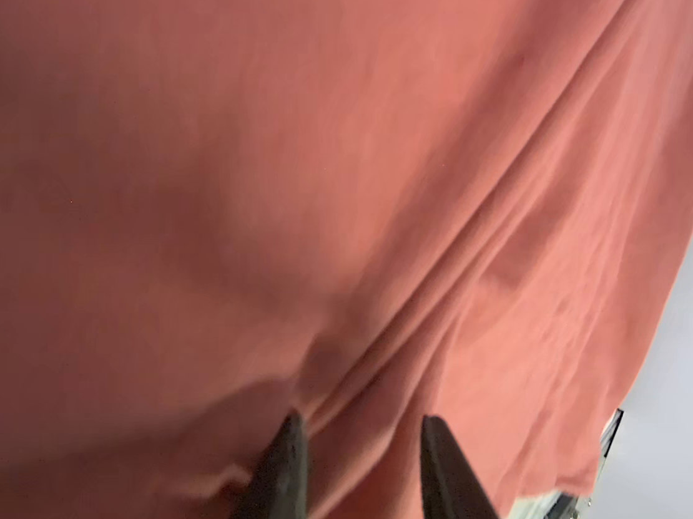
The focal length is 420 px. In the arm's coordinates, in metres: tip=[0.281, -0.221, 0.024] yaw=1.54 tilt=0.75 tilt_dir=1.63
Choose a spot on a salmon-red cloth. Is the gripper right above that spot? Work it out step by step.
Salmon-red cloth: pixel (247, 126)
Spot straight below the gripper: (322, 402)
Error right in the image ≈ -0.013 m
Error up in the image ≈ 0.068 m
Image right, in the arm's axes = (cos(yaw), sin(yaw)) = (cos(1.54), sin(1.54)) = (0.031, 1.000)
Image up, in the arm's axes = (-sin(yaw), cos(yaw)) = (-1.000, 0.031)
Move = error right × image right + error up × image up = -0.013 × (0.031, 1.000) + 0.068 × (-1.000, 0.031) = (-0.068, -0.011) m
New position = tip + move = (0.281, -0.221) + (-0.068, -0.011) = (0.213, -0.232) m
Distance to move = √((-0.068)² + (-0.011)²) = 0.069 m
Lined up (within 0.02 m)? 0.069 ≥ 0.02, so no
